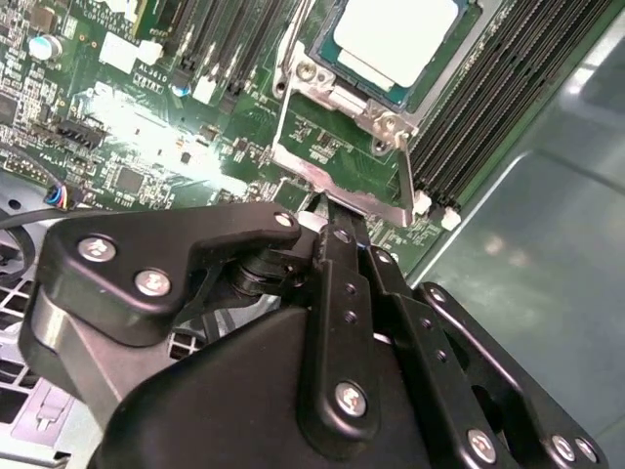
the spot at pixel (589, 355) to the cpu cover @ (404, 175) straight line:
11 cm
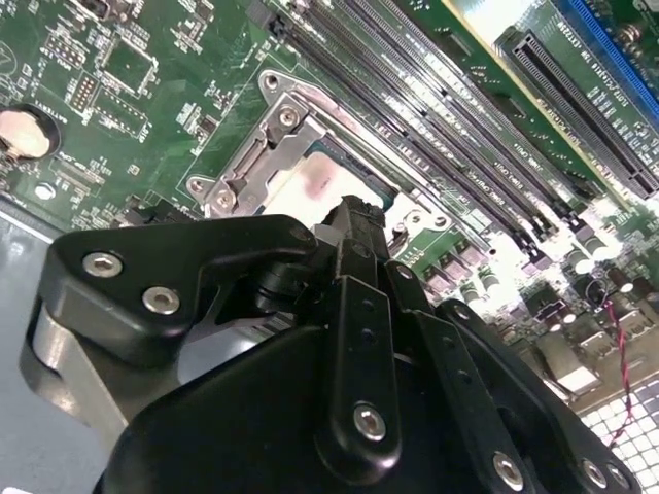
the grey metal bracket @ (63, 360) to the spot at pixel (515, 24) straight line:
17 cm
